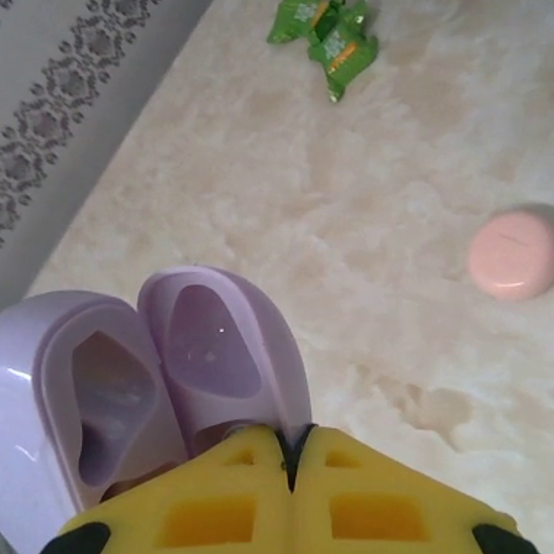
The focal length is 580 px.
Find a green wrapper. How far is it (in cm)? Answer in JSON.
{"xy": [326, 31], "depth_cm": 51.1}
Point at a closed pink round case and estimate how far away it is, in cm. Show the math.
Pixel: (516, 253)
Edge pixels: (518, 208), (518, 300)
Size in the image = 300 - 208 = 92 px
Actual size ≈ 5.0 cm
Distance from the camera = focal length * actual size / size in the image = 580 * 5.0 / 92 = 31.5 cm
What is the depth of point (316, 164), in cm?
45.3
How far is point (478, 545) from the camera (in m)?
0.058
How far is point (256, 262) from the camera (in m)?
0.446
